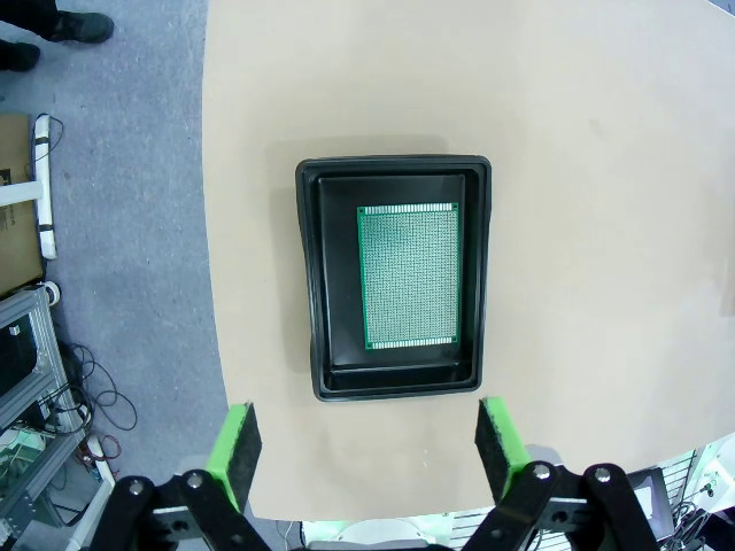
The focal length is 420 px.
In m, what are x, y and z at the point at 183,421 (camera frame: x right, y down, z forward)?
(-0.668, 0.509, 1.344)

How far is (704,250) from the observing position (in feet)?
1.140

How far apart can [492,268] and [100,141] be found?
1.252m

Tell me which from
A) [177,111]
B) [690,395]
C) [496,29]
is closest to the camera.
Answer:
[496,29]

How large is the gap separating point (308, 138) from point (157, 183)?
1.015m

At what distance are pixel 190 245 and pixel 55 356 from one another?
64.3 centimetres

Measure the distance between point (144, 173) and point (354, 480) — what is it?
3.607 ft

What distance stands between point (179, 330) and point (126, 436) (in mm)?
573

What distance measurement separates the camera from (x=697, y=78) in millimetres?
294

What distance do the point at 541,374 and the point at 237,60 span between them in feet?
1.257

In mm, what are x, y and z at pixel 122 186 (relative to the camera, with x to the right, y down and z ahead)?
(-754, -292, 1100)

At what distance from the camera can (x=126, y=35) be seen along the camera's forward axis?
3.154 feet

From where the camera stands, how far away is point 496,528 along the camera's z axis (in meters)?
0.080

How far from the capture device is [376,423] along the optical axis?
0.370m

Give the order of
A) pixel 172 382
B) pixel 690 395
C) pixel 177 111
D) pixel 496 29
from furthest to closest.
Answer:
pixel 172 382, pixel 177 111, pixel 690 395, pixel 496 29

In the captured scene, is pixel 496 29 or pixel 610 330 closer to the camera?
pixel 496 29

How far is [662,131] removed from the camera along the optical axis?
309 millimetres

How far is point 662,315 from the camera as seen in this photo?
0.364 metres

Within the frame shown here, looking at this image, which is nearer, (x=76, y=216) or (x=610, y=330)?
(x=610, y=330)

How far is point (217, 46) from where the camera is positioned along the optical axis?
27.1cm

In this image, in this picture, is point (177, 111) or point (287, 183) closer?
point (287, 183)

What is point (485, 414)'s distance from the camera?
13.2cm

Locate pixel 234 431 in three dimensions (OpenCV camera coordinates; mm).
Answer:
(-41, 46, 117)
